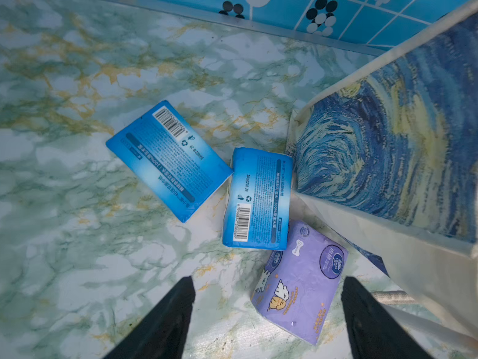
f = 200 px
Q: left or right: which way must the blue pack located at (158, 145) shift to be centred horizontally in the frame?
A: right
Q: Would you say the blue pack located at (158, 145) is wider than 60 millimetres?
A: yes
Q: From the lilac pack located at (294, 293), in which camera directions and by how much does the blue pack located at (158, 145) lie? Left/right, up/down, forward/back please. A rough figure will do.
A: left by 178 millimetres / up by 194 millimetres / back by 34 millimetres
